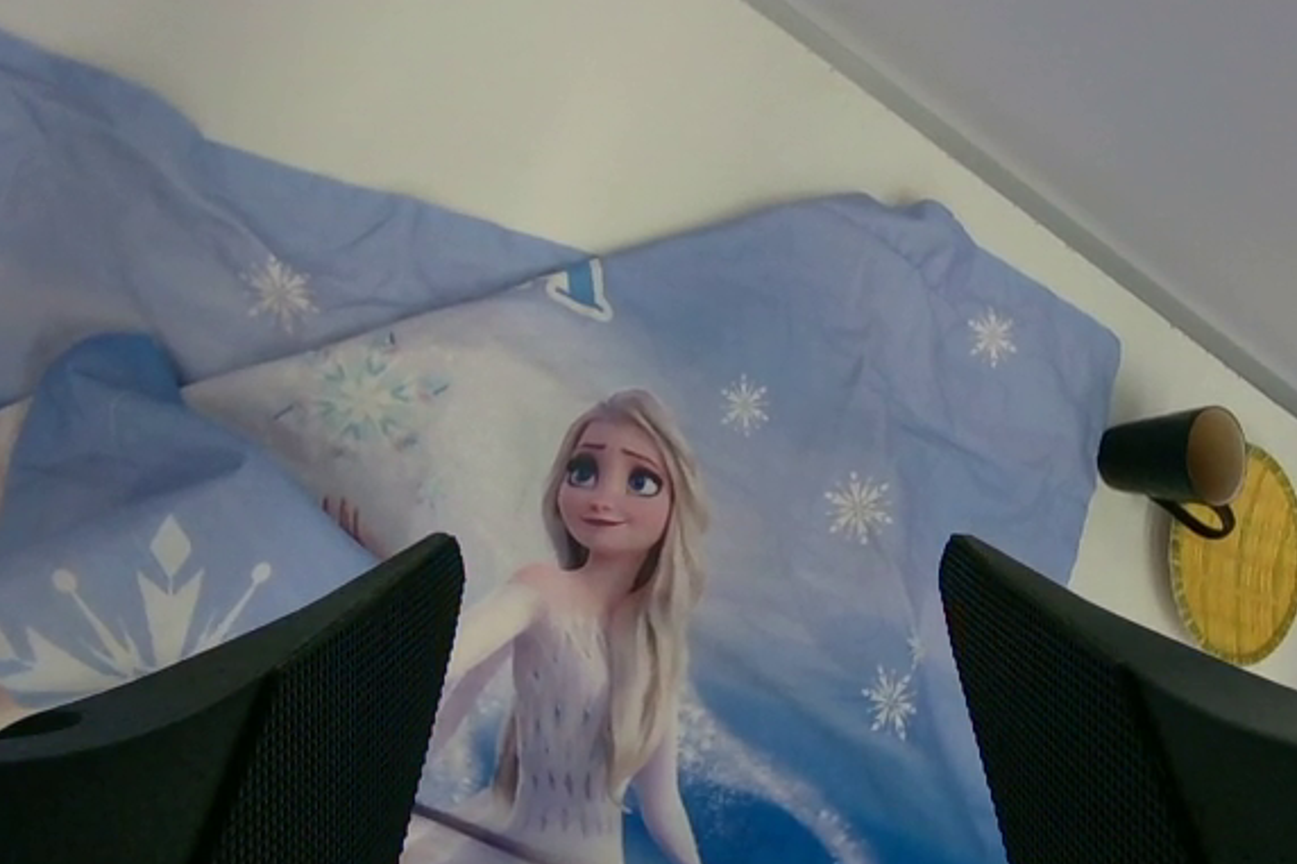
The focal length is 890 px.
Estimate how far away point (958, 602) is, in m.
0.145
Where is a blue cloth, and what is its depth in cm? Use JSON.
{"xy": [134, 223], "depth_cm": 37.1}
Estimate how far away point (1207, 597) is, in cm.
70.0
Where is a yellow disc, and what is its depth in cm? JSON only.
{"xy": [1239, 586], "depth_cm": 72.2}
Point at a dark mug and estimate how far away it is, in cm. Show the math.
Position in the image: (1182, 456)
Endpoints: (1157, 502), (1211, 407)
Size in pixels = sqrt((1211 - 1157)**2 + (502 - 407)**2) = 109 px
True size ~ 7.5 cm
Depth = focal length * true size / size in pixels = 890 * 7.5 / 109 = 61.2 cm
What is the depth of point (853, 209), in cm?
54.0
